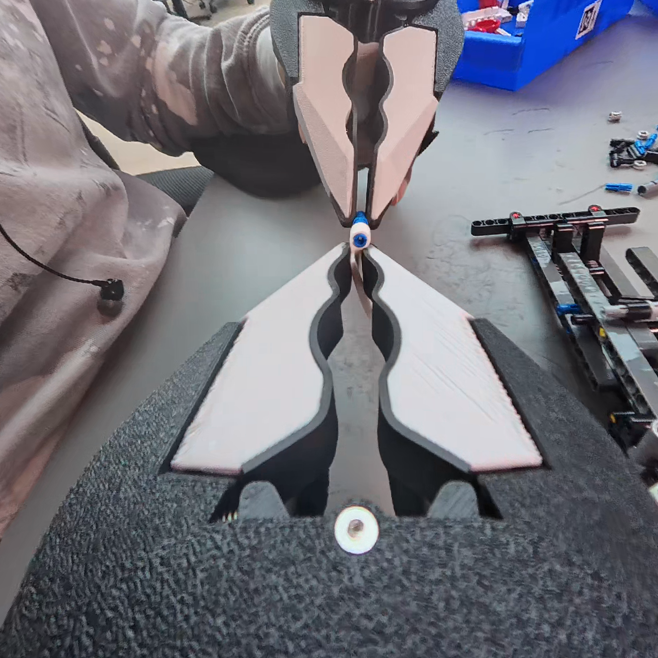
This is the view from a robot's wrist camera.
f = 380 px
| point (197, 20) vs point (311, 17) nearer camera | point (311, 17) |
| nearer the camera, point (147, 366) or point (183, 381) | point (183, 381) |
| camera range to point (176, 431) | 0.074 metres |
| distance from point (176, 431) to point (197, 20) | 4.776 metres |
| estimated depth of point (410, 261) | 0.247 metres |
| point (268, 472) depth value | 0.069 metres |
